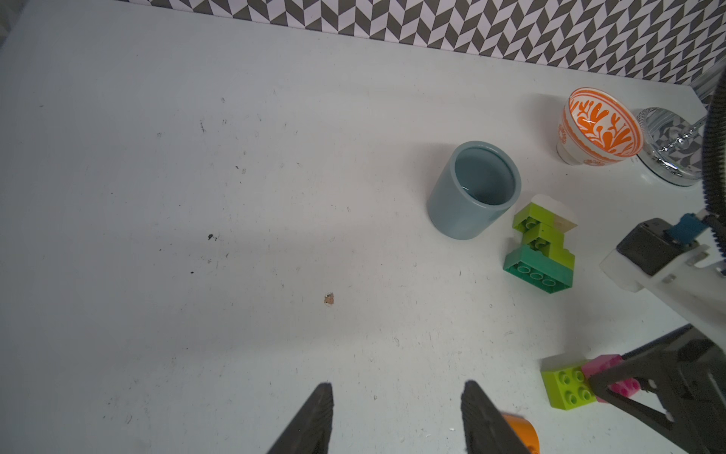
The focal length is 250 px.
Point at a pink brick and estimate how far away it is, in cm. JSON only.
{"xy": [626, 388], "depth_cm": 22.0}
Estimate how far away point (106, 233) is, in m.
0.232
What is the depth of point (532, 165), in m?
0.377
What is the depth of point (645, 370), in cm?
18.5
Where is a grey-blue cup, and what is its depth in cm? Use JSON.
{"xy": [477, 188], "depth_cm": 30.0}
